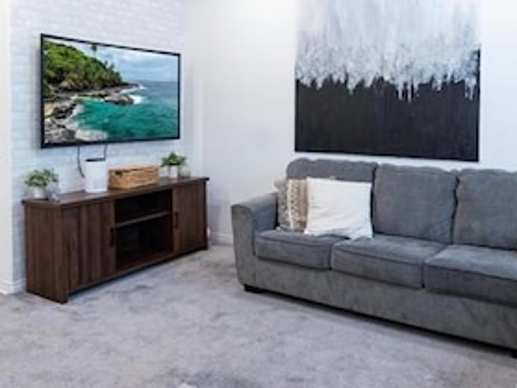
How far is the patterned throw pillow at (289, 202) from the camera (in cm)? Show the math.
Edge pixels: (291, 178), (292, 232)
Actual span ~ 38.9 cm
Span in the image = sqrt((292 - 291)**2 + (232 - 178)**2) = 54 px
Focal length ~ 540 px
Depth = focal length * actual span / span in the image = 540 * 38.9 / 54 = 389.0 cm
